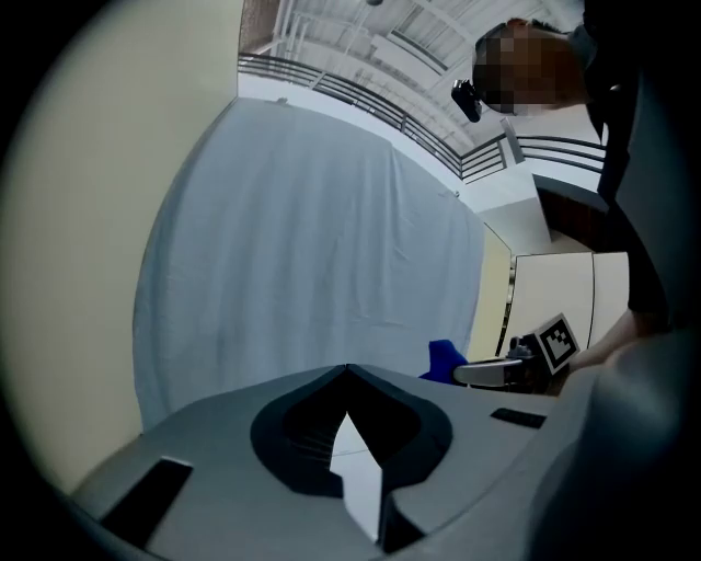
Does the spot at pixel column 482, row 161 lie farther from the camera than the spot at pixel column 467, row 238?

Yes.

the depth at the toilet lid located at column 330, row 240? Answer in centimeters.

No toilet lid in this image.

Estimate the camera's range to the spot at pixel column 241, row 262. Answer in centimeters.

51.2

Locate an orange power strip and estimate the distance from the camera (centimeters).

Not visible.

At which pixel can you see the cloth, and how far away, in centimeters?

column 444, row 358, 21.7 centimetres

